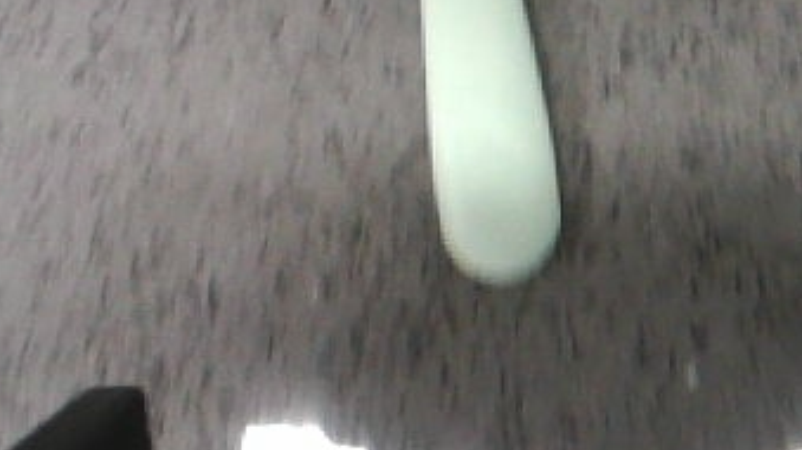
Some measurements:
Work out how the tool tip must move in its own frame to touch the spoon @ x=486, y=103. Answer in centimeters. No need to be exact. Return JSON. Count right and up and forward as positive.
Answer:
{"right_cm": 0, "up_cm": 0, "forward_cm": 10}
